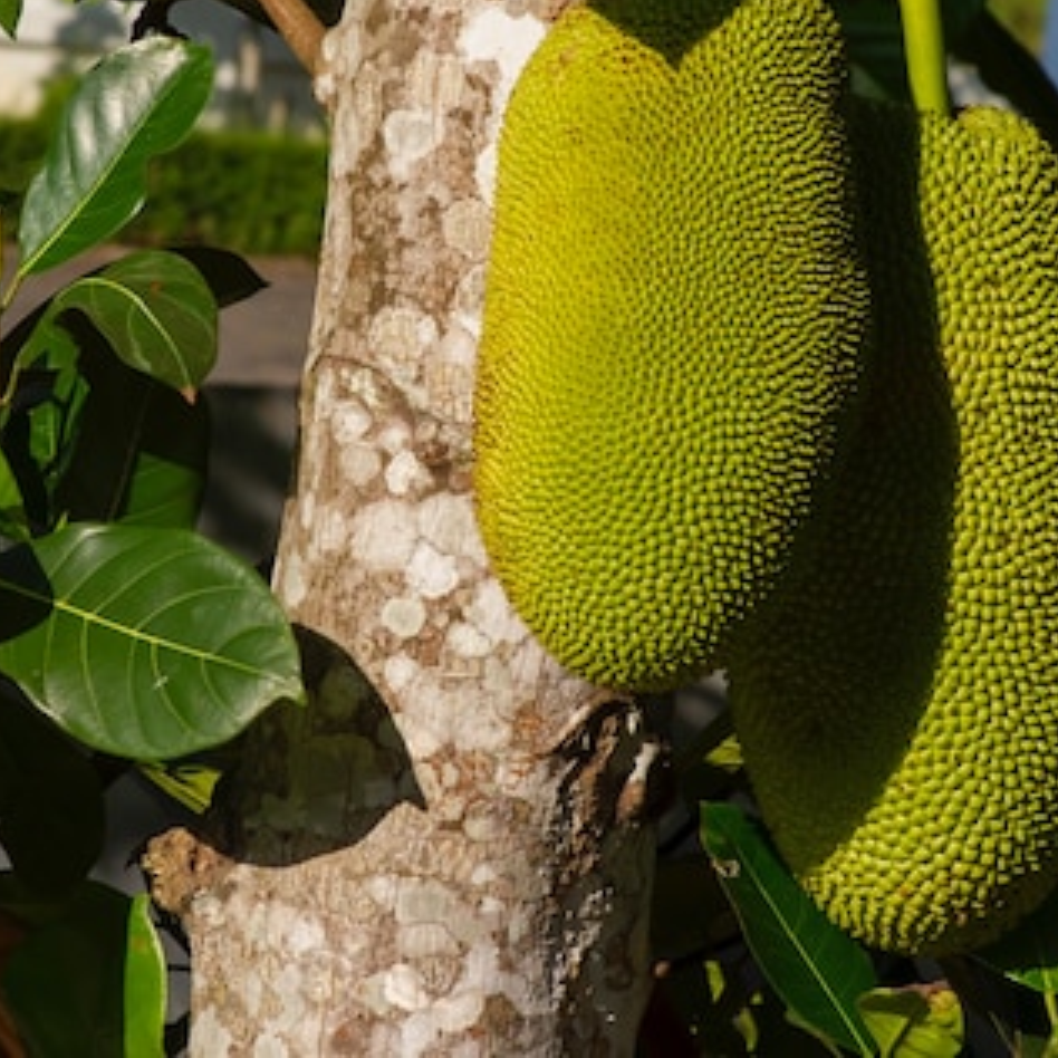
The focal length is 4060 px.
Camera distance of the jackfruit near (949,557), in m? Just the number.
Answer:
1.634
